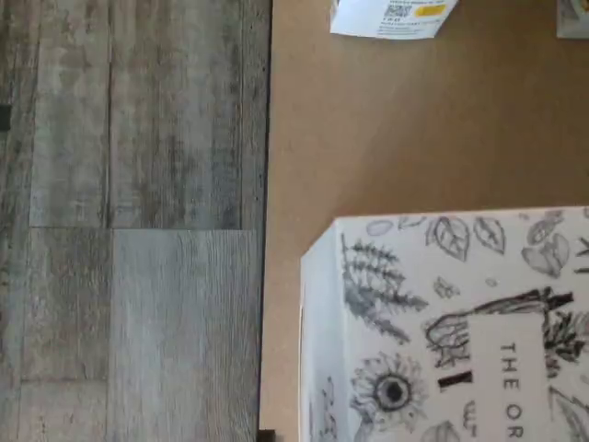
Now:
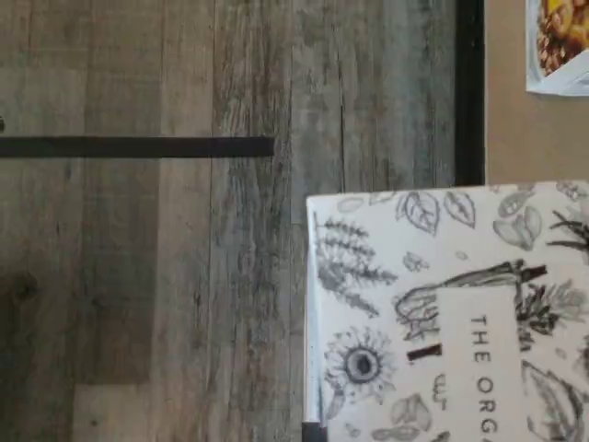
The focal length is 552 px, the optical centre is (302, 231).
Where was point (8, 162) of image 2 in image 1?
out of view
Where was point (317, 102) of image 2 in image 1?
[75, 57]
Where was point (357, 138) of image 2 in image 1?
[132, 106]
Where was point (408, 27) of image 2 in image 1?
out of view
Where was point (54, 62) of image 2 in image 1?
out of view
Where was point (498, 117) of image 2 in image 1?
[288, 69]
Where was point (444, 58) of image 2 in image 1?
out of view
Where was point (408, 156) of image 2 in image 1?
[204, 131]
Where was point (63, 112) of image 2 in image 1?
out of view
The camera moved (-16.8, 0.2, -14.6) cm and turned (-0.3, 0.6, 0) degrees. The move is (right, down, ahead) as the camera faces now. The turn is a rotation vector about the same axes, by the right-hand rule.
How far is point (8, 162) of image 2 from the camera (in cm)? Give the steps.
Same point in image 1: out of view, so can't triangulate
Depth by eye ≈ 49.2 cm
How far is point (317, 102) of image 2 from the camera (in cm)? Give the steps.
Same point in image 1: (75, 57)
Lens distortion: small
Without the rotation = (75, 57) rotated by (0.3, -0.6, 0) degrees = (68, 53)
Shift in x = 68 - 317 = -249 px
Pixels from centre = 68 - 302 = -234 px
Depth = (focal length · move right - pixels from centre · move ahead) / shift = (552 · (-16.8) - (-234) · (-14.6)) / (-249) = (-9273.6 - 3416.4) / (-249) = -12690 / (-249) = 51.0 cm
